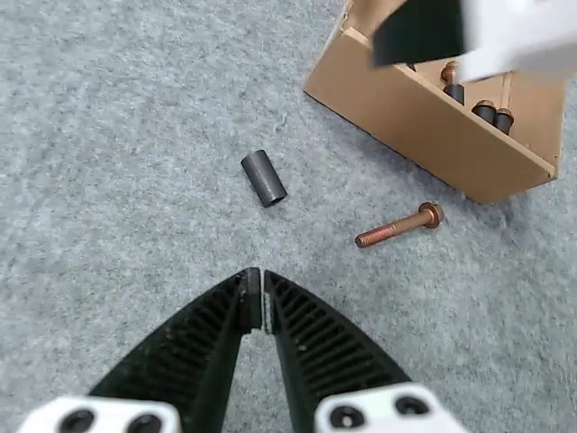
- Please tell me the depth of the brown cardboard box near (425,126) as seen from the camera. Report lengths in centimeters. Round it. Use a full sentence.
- The distance between the lens and the brown cardboard box near (425,126) is 28 centimeters.
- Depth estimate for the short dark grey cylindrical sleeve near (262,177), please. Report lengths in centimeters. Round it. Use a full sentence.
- Measured from the camera, the short dark grey cylindrical sleeve near (262,177) is 25 centimeters away.
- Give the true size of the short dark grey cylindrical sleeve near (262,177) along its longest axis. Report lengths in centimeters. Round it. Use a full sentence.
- Measured end to end, the short dark grey cylindrical sleeve near (262,177) is approximately 4 centimeters.
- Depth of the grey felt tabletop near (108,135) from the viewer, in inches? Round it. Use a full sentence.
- From the viewpoint of this photo, the grey felt tabletop near (108,135) is 10 inches away.
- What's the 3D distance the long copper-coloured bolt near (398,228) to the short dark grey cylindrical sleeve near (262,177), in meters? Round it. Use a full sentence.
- The distance from the long copper-coloured bolt near (398,228) to the short dark grey cylindrical sleeve near (262,177) is 0.10 meters.
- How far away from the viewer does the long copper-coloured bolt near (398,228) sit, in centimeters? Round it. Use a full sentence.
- The camera sees the long copper-coloured bolt near (398,228) at a depth of 28 centimeters.
